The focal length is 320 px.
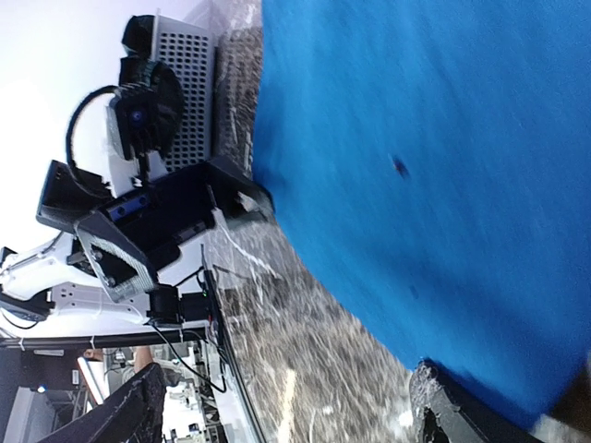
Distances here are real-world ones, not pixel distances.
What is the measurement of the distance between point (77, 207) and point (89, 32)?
0.586 m

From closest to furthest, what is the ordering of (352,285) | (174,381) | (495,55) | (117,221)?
(495,55) < (352,285) < (117,221) < (174,381)

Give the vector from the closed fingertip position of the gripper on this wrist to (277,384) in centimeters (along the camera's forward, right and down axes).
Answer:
(16.9, -0.9, 9.6)

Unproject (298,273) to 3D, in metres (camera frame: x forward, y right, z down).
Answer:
(0.202, 0.007, 0.033)

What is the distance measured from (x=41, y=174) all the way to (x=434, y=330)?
2.800ft

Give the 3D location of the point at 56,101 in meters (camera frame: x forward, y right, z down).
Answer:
(0.574, -0.546, -0.287)

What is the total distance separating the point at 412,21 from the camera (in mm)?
69

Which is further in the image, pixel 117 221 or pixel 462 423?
pixel 117 221

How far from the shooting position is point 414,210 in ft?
0.280

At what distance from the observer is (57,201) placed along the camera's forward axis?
0.237 metres

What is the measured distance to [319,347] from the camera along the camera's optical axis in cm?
17.8

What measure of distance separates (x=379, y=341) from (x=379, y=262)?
33mm

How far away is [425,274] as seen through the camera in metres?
0.084

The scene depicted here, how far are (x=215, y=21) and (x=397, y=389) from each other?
598 mm

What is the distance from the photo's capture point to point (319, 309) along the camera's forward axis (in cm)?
17.6

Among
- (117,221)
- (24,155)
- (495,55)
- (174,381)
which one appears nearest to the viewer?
(495,55)

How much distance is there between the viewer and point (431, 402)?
0.251 ft

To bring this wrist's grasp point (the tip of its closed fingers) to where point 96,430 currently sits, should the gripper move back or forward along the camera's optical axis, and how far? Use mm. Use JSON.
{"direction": "back", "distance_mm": 40}

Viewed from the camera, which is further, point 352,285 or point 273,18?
point 273,18

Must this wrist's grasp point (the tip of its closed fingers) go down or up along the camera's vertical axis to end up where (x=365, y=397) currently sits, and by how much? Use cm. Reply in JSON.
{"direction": "down", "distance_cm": 3.2}

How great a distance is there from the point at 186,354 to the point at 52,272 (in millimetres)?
1246

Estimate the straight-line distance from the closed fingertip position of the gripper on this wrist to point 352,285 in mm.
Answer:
49

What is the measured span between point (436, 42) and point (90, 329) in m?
1.003

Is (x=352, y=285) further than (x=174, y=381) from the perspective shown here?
No

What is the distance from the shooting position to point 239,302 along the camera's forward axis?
39.1cm

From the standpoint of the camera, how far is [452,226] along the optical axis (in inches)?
2.84

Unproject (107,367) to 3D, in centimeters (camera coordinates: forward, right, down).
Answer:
(92.5, -64.3, 52.1)
